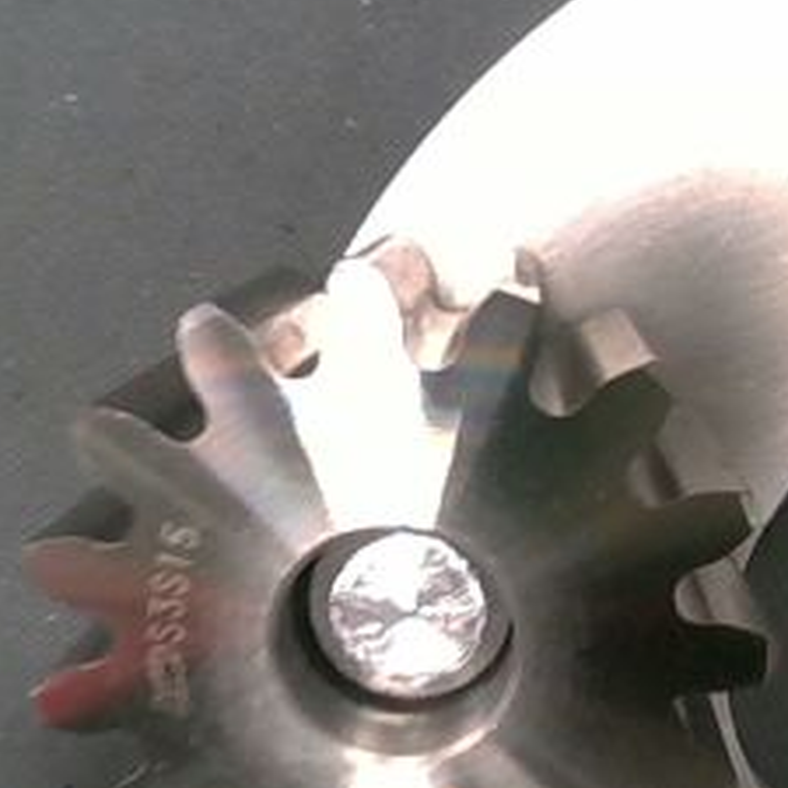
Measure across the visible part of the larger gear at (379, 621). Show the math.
Actual span ≈ 4.8 cm
Edge pixels: (66, 726), (741, 501)
Apparent span = √((741 − 66)² + (726 − 501)²) = 712 px
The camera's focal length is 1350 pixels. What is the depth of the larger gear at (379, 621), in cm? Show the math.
Depth = focal length × actual span / apparent span = 1350 × 4.8 / 712 = 9.1 cm
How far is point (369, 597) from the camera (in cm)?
9.4
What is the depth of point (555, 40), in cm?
11.2
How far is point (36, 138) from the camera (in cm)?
11.9
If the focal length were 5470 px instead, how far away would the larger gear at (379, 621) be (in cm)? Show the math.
Depth = focal length × actual span / apparent span = 5470 × 4.8 / 712 = 36.9 cm
